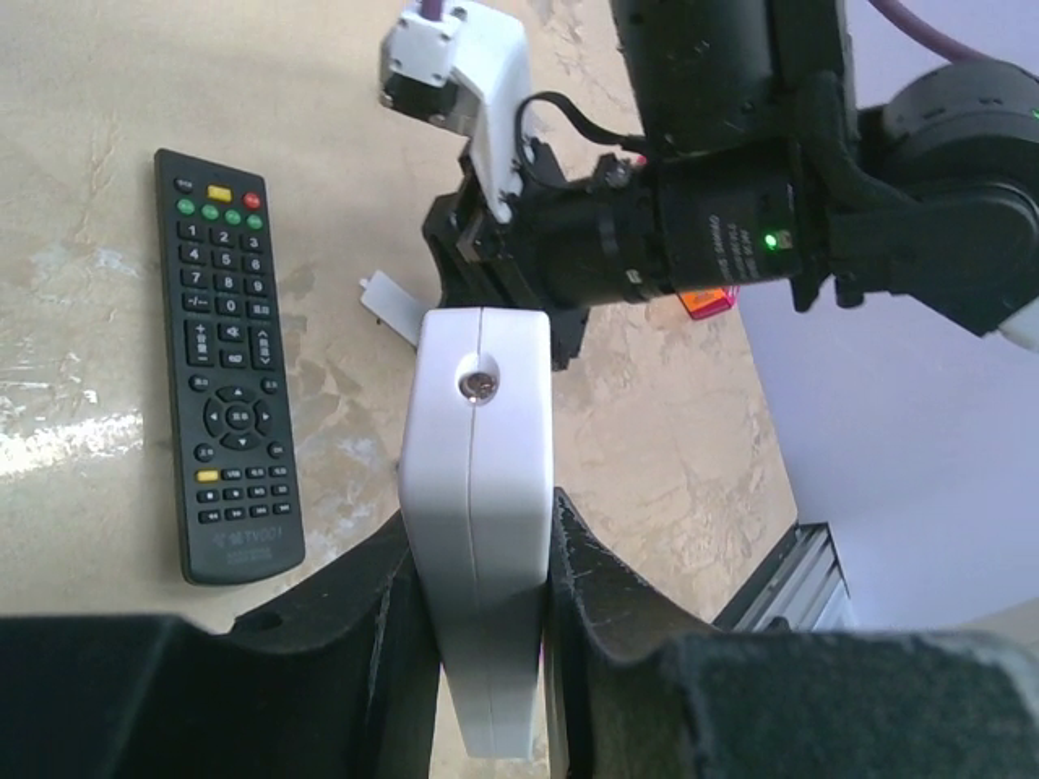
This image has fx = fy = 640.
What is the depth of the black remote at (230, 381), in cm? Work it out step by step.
True span ≈ 18.3 cm
Opposite edges: (216, 164), (244, 581)
Span in the image = √((244 - 216)² + (581 - 164)²) = 418 px
Depth = focal length × true span / span in the image = 640 × 18.3 / 418 = 28.0 cm
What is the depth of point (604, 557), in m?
0.099
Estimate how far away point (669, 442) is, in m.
0.550
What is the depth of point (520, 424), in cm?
8.3
